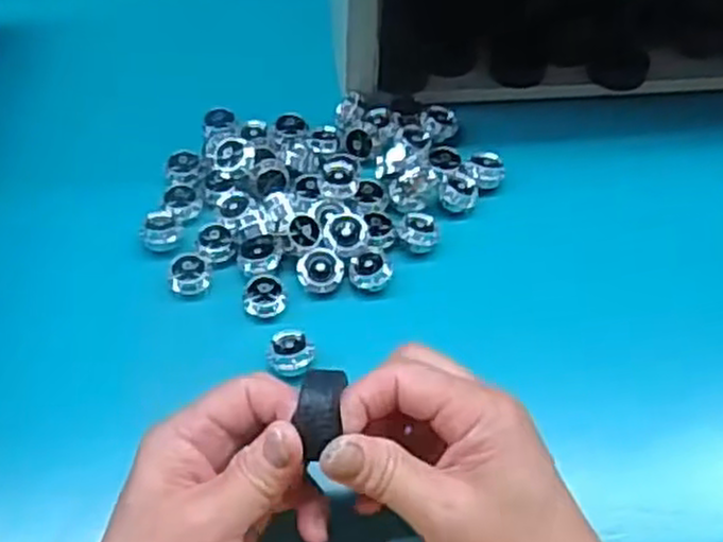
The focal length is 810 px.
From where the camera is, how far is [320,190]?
48.7cm

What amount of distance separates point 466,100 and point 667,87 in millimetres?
145

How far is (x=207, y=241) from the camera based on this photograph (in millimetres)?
465

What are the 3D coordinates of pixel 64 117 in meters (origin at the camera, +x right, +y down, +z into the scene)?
(-0.216, -0.112, 0.576)

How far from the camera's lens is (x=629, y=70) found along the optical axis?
58.0 centimetres

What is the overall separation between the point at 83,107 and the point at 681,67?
0.437 metres

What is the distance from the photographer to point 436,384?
32.3cm

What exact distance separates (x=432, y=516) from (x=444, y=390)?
4.8cm

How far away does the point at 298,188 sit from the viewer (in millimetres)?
498

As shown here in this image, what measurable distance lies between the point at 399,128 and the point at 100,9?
27.5 centimetres

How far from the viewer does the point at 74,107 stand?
58.3 cm

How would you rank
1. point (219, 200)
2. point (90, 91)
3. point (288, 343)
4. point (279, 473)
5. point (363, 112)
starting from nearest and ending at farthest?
point (279, 473) → point (288, 343) → point (219, 200) → point (363, 112) → point (90, 91)

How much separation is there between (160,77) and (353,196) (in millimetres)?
227

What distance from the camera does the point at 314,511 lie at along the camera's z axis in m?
0.337

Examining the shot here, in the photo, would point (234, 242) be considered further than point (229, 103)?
No

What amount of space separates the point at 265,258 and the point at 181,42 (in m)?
0.263

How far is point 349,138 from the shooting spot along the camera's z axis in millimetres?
524

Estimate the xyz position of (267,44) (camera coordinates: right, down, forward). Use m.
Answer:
(-0.076, -0.182, 0.641)

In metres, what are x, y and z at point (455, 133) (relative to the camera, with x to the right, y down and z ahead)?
(0.063, -0.092, 0.541)

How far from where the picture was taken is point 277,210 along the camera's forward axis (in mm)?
473

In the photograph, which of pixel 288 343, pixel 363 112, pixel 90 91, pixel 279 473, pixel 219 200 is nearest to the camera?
pixel 279 473

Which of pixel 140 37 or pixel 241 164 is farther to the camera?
pixel 140 37

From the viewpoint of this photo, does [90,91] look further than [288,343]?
Yes
